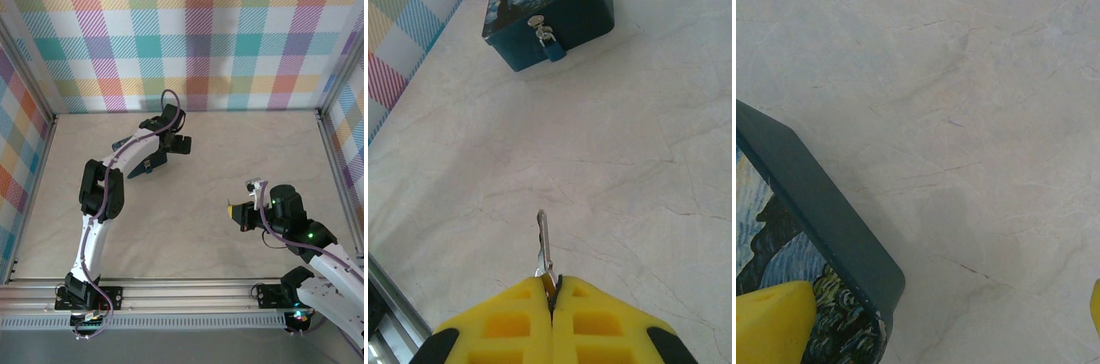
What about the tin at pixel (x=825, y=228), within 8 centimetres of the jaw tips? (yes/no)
Yes
